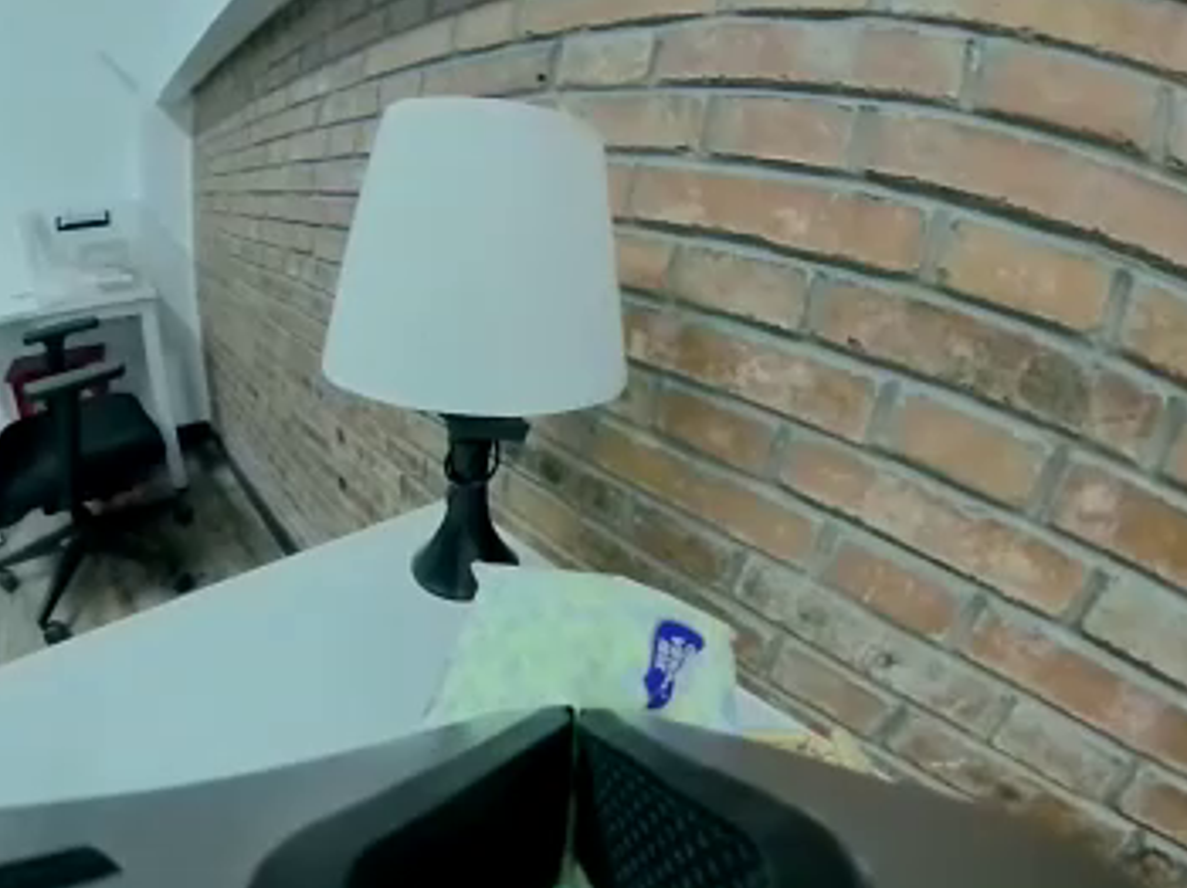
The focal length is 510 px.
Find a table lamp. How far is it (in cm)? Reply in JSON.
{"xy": [476, 313], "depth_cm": 26.1}
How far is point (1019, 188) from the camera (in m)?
0.233
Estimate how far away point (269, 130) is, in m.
0.923
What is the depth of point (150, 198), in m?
1.481
